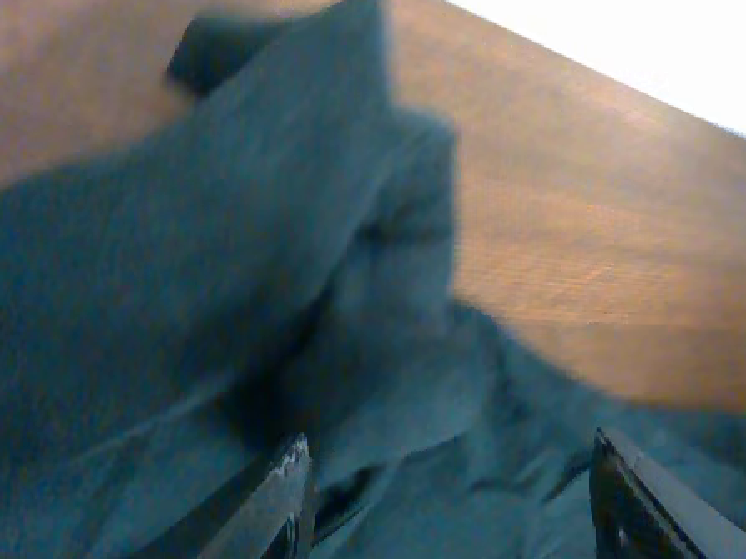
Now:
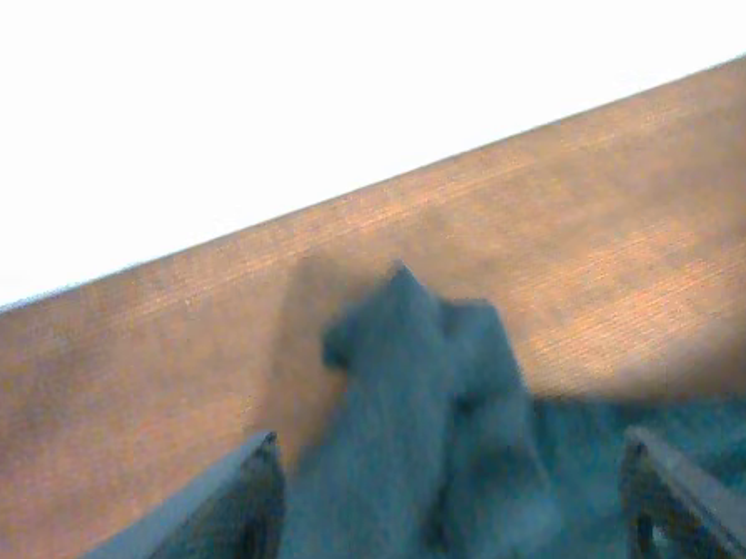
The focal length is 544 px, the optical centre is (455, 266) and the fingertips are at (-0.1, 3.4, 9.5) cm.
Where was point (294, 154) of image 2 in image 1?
out of view
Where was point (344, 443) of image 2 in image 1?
[173, 186]
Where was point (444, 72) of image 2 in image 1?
out of view
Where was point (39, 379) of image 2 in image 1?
out of view
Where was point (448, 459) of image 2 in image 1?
[328, 289]
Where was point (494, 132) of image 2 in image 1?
[516, 24]
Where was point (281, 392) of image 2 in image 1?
[71, 87]
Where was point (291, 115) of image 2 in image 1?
out of view
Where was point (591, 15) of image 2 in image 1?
out of view
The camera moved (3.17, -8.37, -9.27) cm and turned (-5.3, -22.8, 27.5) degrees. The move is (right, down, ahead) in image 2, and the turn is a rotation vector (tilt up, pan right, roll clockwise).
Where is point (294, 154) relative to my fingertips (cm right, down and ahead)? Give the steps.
In image 1: out of view, so can't triangulate
Depth by eye ~ 26.9 cm
Right of the camera = (x - centre x) * depth / focal length = (294 - 455) * 26.9 / 544 = -8.0 cm
Down from the camera = (y - centre y) * depth / focal length = (154 - 266) * 26.9 / 544 = -5.5 cm
Offset = (right, down, depth) - fingertips = (-8.0, -5.5, 26.9) - (-0.1, 3.4, 9.5) = (-7.9, -8.9, 17.4) cm
Is that point where the fingertips would close? no
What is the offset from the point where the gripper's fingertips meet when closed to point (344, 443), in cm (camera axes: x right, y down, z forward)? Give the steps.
In image 1: (173, 186)
Lens distortion: small
With the camera's turn undone = (173, 186) rotated by (5.3, 22.8, -27.5) degrees = (388, 225)
Disparity in y = 225 - 443 = -218 px
Pixels from centre = 225 - 266 = -41 px
Depth = (focal length * move down - pixels from centre * move ahead) / disparity = (544 * (-8.37) - (-41) * (-9.27)) / (-218) = (-4553.28 - 380.07) / (-218) = -4933.35 / (-218) = 22.6 cm
Right of the camera = (x - centre x) * depth / focal length = (344 - 455) * 22.6 / 544 = -4.6 cm
Down from the camera = (y - centre y) * depth / focal length = (443 - 266) * 22.6 / 544 = 7.4 cm
Offset = (right, down, depth) - fingertips = (-4.6, 7.4, 22.6) - (-0.1, 3.4, 9.5) = (-4.5, 4.0, 13.1) cm
Is that point where the fingertips would close? no
